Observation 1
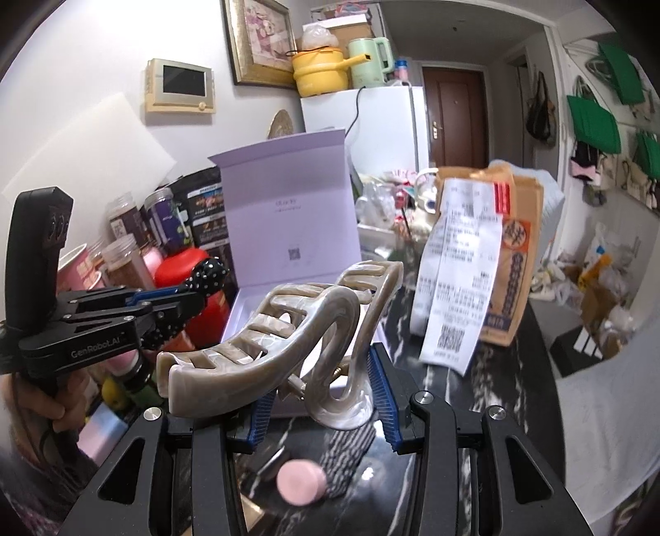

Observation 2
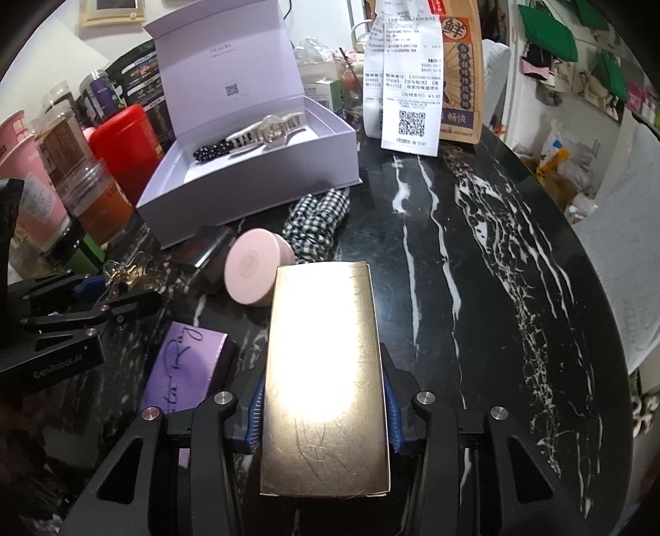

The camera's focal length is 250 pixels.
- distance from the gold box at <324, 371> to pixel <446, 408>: 4.5 cm
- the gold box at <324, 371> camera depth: 8.9 cm
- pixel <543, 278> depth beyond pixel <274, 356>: 5.7 cm
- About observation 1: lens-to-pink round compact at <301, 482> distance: 19.0 cm
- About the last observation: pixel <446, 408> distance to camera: 6.7 cm
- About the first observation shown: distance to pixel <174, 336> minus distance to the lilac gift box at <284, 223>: -24.5 cm
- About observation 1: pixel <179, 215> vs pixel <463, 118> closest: pixel <179, 215>
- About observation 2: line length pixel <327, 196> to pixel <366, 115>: 17.3 cm
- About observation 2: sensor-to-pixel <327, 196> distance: 20.5 cm
